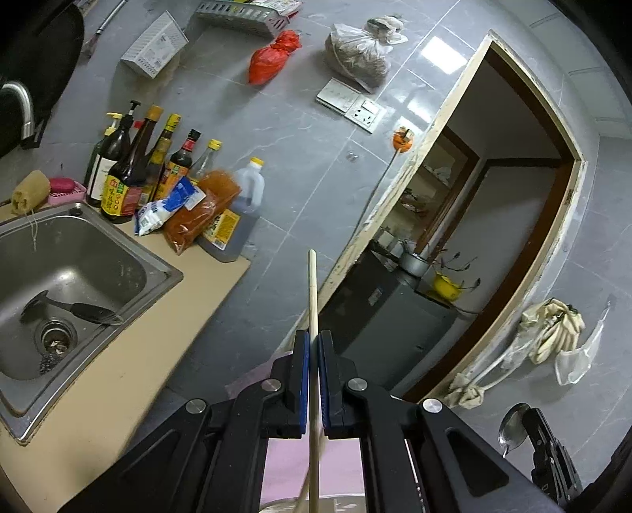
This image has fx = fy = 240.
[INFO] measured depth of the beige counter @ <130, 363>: 0.21 metres
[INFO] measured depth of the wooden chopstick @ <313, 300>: 0.14 metres
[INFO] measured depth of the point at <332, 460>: 0.26 metres
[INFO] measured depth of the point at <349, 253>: 0.66 metres
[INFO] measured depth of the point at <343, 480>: 0.23 metres
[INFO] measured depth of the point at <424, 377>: 1.00 metres
